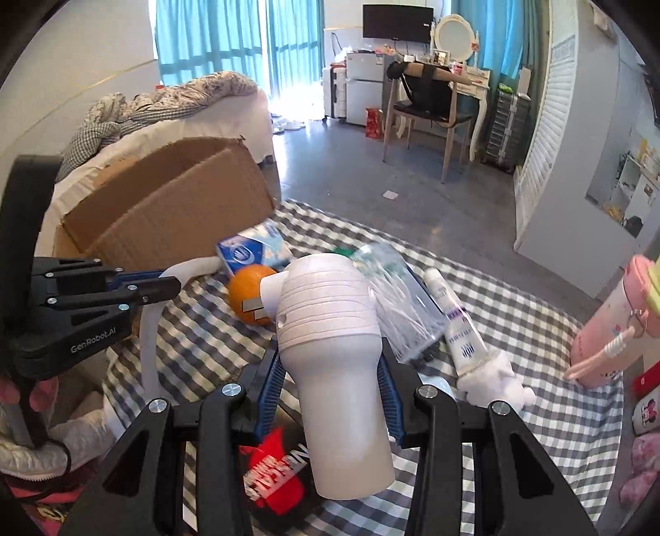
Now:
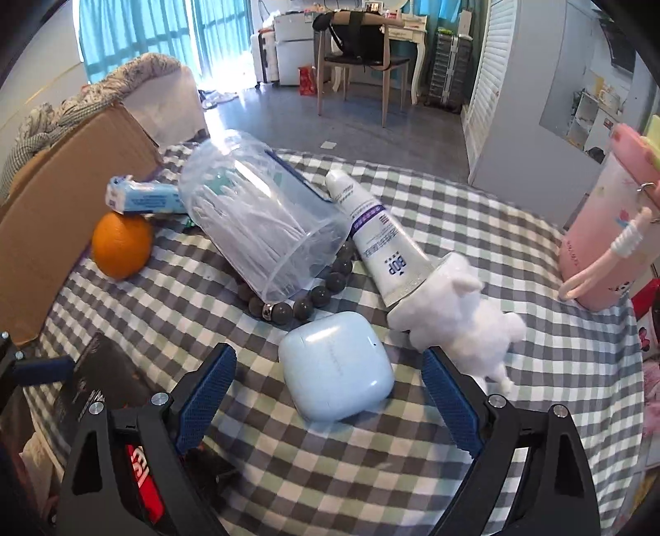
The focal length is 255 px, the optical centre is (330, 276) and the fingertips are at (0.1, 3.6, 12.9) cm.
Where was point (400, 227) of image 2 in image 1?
[472, 323]
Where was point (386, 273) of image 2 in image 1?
[460, 354]
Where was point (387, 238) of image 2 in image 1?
[465, 332]
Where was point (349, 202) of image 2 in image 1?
[442, 301]
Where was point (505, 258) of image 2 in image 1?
[532, 348]
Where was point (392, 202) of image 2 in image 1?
[466, 299]
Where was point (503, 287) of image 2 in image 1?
[527, 368]
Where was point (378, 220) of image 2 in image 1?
[461, 319]
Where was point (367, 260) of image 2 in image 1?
[450, 344]
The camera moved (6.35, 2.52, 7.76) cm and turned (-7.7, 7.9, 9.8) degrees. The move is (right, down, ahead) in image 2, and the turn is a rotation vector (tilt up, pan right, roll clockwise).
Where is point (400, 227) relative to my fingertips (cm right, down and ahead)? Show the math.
Match in image 1: (472, 323)
Lens distortion: too large to triangulate
Depth by eye: about 14.2 cm
Right of the camera: about 4.1 cm
Down from the camera: about -2.9 cm
From the fingertips = (right, down, depth) - fingertips = (4.1, -2.9, 14.2) - (0.1, 3.6, 12.9) = (4.0, -6.5, 1.3) cm
Is that point where the fingertips would close? no
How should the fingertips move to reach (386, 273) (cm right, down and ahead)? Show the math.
Match in image 1: (460, 354)
Lens distortion: too large to triangulate
Depth by eye: about 13.8 cm
Right of the camera = (x - centre x) * depth / focal length = (386 - 330) * 13.8 / 255 = 3.0 cm
Down from the camera = (y - centre y) * depth / focal length = (273 - 276) * 13.8 / 255 = -0.2 cm
From the fingertips = (right, down, depth) - fingertips = (3.0, -0.2, 13.8) - (0.1, 3.6, 12.9) = (2.9, -3.8, 0.9) cm
Is that point where the fingertips would close? no
